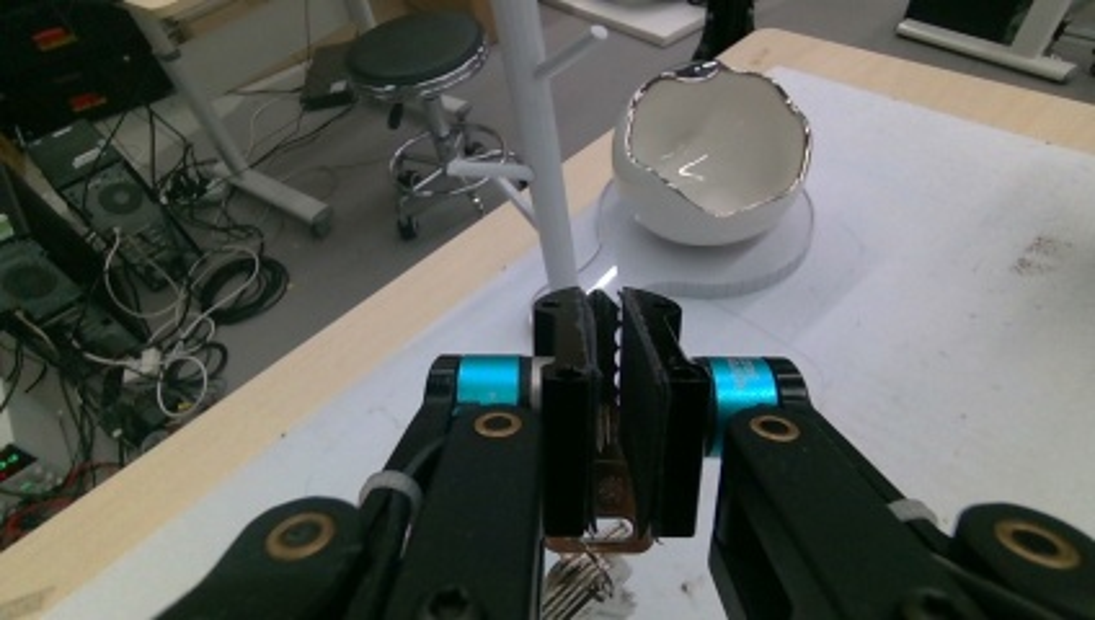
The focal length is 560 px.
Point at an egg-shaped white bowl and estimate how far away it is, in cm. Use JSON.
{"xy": [714, 127], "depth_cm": 42.6}
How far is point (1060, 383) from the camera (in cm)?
33.0
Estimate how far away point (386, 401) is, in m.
0.377
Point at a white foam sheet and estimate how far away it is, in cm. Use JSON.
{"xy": [928, 316], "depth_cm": 37.1}
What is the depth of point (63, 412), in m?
1.241
